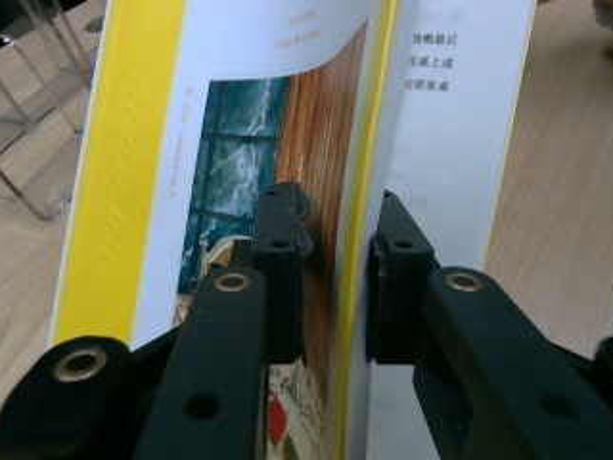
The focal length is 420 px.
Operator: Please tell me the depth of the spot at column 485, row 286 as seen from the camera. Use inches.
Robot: 2.9 in from the camera.
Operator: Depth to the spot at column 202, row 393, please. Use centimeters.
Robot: That's 5.2 cm.
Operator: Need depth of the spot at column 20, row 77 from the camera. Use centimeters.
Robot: Depth: 39.9 cm.
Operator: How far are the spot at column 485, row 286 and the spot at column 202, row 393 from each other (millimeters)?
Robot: ~52 mm
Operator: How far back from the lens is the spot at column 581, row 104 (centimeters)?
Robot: Depth: 26.9 cm.
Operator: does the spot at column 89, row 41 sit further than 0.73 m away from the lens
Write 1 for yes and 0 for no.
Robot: 0
